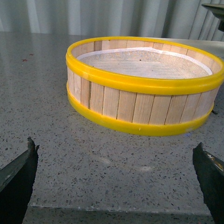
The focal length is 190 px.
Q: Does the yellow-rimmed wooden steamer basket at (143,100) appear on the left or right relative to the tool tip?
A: right
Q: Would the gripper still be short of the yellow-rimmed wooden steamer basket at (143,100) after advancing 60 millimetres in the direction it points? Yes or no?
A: yes
